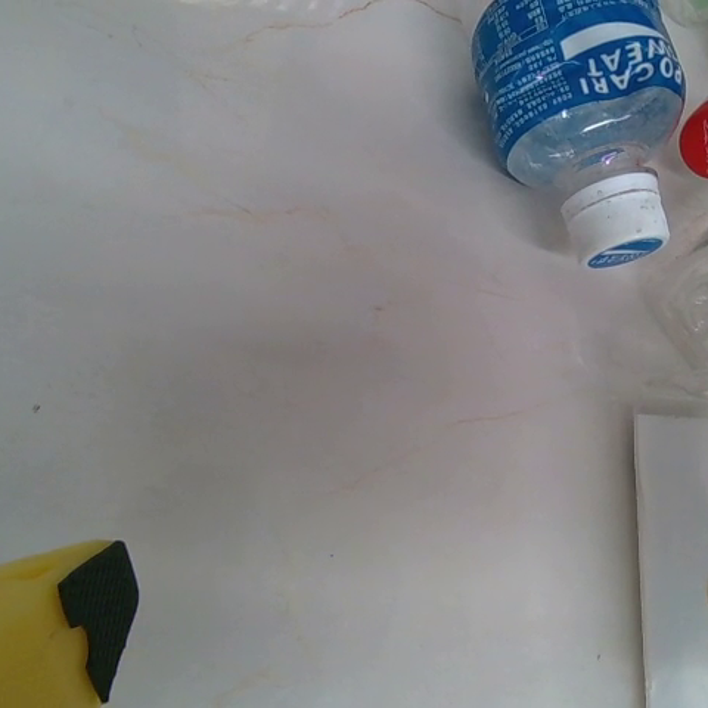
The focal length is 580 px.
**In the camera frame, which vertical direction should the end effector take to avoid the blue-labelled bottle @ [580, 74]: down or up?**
Down

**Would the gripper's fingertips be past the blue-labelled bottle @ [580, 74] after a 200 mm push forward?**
Yes

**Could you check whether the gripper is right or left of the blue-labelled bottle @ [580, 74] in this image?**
Left

